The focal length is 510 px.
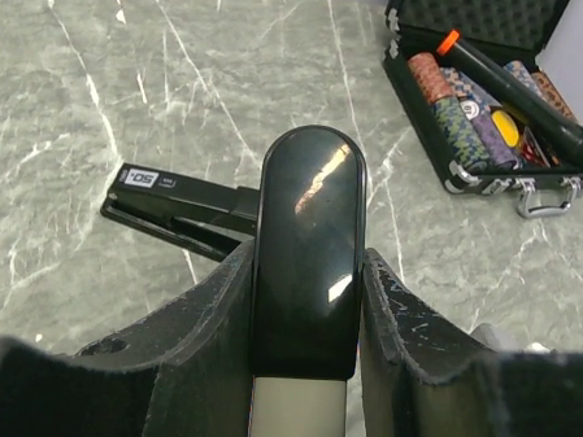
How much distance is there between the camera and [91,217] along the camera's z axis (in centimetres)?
36.5

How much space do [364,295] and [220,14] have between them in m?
0.487

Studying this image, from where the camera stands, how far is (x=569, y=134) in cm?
59.0

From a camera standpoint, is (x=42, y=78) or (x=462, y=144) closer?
(x=42, y=78)

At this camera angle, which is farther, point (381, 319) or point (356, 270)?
point (356, 270)

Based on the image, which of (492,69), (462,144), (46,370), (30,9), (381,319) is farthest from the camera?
(492,69)

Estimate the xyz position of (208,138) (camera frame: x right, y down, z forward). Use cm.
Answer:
(-7.1, -7.0, 44.4)

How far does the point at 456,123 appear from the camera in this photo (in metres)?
0.541

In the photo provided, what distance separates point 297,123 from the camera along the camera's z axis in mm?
500

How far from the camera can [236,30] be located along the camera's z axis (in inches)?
21.07

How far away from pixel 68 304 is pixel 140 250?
0.059m

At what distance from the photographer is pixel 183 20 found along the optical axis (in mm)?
510

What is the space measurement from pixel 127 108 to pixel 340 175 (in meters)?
0.337

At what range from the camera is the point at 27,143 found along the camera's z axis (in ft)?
1.228

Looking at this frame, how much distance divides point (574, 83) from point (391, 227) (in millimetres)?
470

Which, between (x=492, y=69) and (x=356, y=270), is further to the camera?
(x=492, y=69)

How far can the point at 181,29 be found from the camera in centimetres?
50.1

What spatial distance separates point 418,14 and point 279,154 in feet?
1.812

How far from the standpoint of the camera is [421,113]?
1.846 feet

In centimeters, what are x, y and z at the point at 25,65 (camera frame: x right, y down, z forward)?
(-20.7, -12.0, 40.7)

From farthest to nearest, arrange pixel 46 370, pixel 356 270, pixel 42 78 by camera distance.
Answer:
pixel 42 78 → pixel 356 270 → pixel 46 370

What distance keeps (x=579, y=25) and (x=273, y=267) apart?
2.586 feet

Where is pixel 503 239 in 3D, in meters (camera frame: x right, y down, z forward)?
(0.230, 0.023, 0.537)
